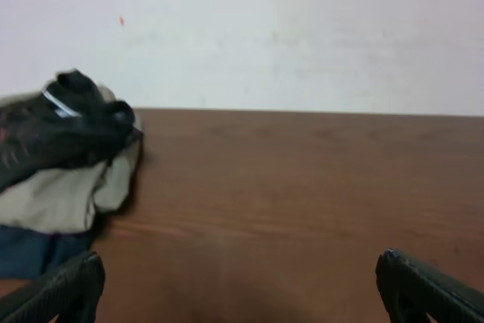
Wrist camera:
Q1. Is the cloth at (53, 203) within a radius of 50 centimetres around the gripper fingertips? True or false?
A1. true

